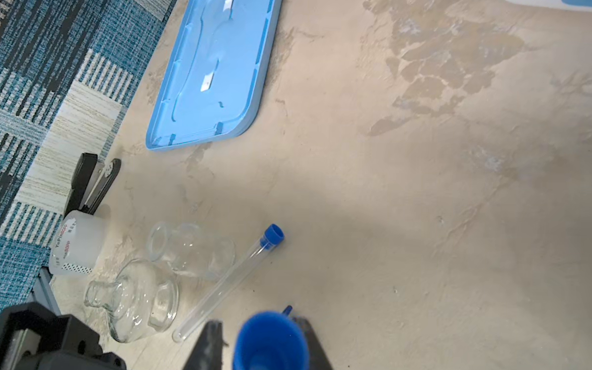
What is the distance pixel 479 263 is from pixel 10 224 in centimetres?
77.8

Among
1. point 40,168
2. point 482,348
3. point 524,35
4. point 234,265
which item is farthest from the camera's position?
point 40,168

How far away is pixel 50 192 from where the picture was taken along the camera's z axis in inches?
25.56

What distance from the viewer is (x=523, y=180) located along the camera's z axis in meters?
0.22

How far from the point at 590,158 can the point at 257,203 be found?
0.25 m

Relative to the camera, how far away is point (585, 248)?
0.650 ft

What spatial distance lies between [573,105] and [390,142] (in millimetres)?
109

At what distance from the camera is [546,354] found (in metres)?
0.20

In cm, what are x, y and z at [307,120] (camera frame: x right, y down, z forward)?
(0.9, -6.3, 34.1)

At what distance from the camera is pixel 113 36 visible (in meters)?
0.67

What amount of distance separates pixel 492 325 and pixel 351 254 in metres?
0.09

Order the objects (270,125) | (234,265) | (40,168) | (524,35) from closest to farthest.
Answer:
1. (524,35)
2. (234,265)
3. (270,125)
4. (40,168)

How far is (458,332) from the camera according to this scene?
0.720ft

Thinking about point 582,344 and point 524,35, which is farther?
point 524,35

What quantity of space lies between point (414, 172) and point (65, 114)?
0.69 meters

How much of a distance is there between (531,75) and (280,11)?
0.982ft

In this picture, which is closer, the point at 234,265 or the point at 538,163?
the point at 538,163

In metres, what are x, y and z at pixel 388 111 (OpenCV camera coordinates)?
(0.075, -0.059, 0.289)

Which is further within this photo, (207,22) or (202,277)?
(207,22)

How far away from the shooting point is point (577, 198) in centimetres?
20.5

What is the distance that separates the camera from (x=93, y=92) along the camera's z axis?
2.180 feet

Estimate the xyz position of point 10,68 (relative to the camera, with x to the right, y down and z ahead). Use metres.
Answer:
(-0.535, -0.203, 0.553)

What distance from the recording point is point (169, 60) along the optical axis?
56.4 centimetres
